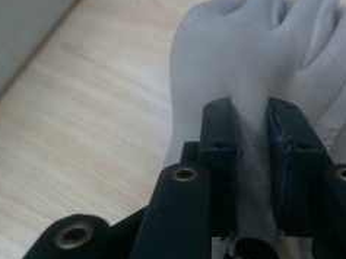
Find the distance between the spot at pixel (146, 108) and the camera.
19.4 centimeters.
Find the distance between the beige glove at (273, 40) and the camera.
10.2 centimeters.
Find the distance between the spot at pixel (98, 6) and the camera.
24.7 centimeters.
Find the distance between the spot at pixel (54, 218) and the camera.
17.9 centimeters.
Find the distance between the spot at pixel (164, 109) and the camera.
19.1 centimeters.
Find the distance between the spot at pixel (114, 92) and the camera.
20.6 centimeters.
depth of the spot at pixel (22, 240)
17.9 centimeters.
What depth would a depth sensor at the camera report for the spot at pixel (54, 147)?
20.0 centimeters.
